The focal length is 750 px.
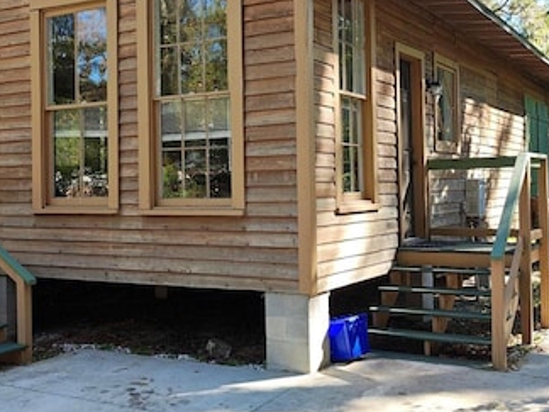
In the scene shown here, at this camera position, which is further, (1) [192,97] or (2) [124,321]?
(2) [124,321]

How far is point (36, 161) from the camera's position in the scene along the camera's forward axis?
22.1ft

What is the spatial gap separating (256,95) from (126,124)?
126 cm

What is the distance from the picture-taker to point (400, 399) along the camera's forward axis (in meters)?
5.23

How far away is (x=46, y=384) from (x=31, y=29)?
333 cm

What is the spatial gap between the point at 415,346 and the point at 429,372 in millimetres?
1190

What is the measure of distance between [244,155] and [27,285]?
6.84ft

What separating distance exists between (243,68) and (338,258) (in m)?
1.68

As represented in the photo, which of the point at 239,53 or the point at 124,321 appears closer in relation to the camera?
the point at 239,53

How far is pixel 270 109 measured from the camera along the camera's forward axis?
579 cm

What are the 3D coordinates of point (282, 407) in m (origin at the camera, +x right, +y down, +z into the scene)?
(0.04, 1.31, 4.97)

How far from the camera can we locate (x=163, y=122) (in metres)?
6.27

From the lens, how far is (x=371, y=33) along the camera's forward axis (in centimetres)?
686

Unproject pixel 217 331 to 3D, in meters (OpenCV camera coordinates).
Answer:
(-0.56, 1.22, 7.39)

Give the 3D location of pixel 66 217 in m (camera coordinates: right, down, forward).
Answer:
(-1.88, 0.11, 6.67)

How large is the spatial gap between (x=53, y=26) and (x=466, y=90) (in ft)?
18.1

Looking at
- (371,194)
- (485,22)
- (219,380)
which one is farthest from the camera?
(485,22)

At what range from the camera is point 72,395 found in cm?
513

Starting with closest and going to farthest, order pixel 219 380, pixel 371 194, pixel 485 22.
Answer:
1. pixel 219 380
2. pixel 371 194
3. pixel 485 22

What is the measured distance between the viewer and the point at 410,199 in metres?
8.30

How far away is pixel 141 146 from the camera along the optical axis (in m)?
6.22

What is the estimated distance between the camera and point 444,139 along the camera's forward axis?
904 centimetres

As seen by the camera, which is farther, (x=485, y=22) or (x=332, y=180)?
(x=485, y=22)
